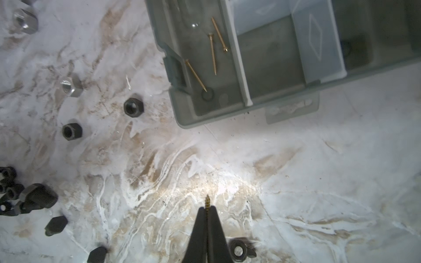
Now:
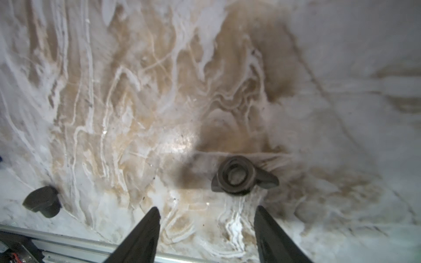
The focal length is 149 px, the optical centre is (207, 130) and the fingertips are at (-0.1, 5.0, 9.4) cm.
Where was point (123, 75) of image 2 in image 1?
[189, 196]
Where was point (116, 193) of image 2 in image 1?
[159, 255]
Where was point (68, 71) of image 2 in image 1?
[159, 187]
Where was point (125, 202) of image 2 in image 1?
[164, 262]
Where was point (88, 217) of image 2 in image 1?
out of view
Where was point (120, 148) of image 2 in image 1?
[174, 228]
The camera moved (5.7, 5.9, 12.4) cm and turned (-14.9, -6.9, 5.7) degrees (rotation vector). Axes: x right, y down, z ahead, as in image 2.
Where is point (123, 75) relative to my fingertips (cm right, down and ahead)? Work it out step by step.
In image 1: (189, 196)
Lens distortion: small
With the camera's turn undone = (189, 196) rotated by (14.9, 6.9, -5.7) degrees = (212, 154)
Parallax in x = 212 − 123 = 89 px
Pixels from centre = 212 − 207 = 5 px
Depth = (focal length × move right − pixels from centre × move ahead) / parallax = (149 × 5.7 − 5 × 12.4) / 89 = (849.3 − 62) / 89 = 787.3 / 89 = 8.8 cm
Right of the camera ≈ -5.1 cm
Down from the camera ≈ -3.1 cm
Offset = (right, down, depth) − fingertips = (-5.1, -3.1, 8.8) − (-0.1, 5.0, 9.4) = (-5.0, -8.1, -0.6) cm
Between the fingers? no
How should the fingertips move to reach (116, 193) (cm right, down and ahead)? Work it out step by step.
In image 1: (159, 255)
Lens distortion: small
With the camera's turn undone = (159, 255) rotated by (14.9, 6.9, -5.7) degrees = (193, 200)
Parallax in x = 193 − 116 = 77 px
Pixels from centre = 193 − 207 = -14 px
Depth = (focal length × move right − pixels from centre × move ahead) / parallax = (149 × 5.7 − (-14) × 12.4) / 77 = (849.3 − (-173.6)) / 77 = 1022.9 / 77 = 13.3 cm
Right of the camera ≈ -8.2 cm
Down from the camera ≈ 5.3 cm
Offset = (right, down, depth) − fingertips = (-8.2, 5.3, 13.3) − (-0.1, 5.0, 9.4) = (-8.1, 0.3, 3.9) cm
Between the fingers? no
